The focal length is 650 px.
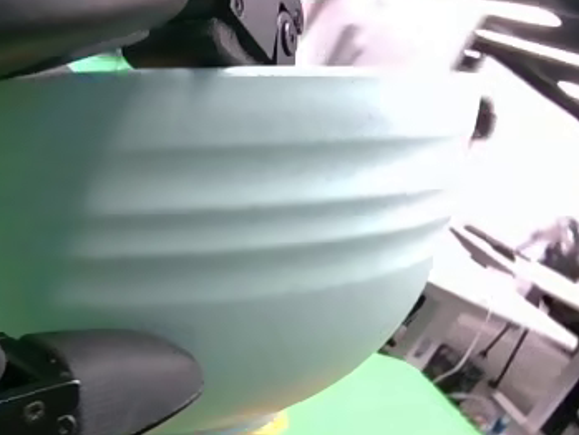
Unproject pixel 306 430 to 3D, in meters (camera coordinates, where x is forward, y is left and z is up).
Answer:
(0.560, -0.012, -0.179)

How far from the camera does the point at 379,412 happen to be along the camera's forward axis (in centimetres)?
67.6

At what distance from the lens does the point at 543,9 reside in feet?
18.340

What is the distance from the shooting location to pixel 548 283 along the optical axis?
296.9cm

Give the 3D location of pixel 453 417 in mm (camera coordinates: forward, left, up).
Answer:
(777, -184, -227)

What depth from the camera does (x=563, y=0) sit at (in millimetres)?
5380

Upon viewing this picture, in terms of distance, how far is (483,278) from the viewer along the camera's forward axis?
5.274 ft

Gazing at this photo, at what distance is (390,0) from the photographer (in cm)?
152.4

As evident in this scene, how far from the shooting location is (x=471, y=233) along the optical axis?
2.846 m

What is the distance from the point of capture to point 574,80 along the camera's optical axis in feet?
18.635

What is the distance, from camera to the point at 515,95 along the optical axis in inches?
190.39
